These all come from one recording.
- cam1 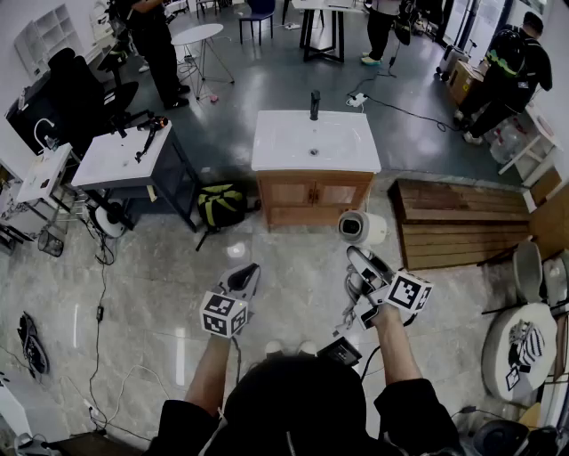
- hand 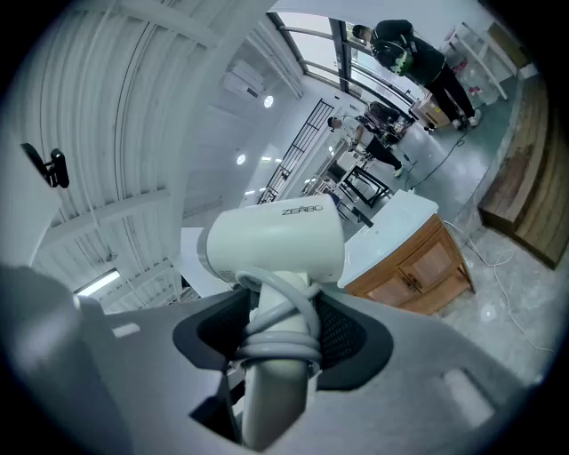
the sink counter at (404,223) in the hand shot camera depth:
0.47m
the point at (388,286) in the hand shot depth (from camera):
0.51m
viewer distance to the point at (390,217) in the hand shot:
0.61m
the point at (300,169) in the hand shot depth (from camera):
5.84m
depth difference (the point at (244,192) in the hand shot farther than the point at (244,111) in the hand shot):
3.88m
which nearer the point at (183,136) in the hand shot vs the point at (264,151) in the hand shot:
the point at (183,136) in the hand shot
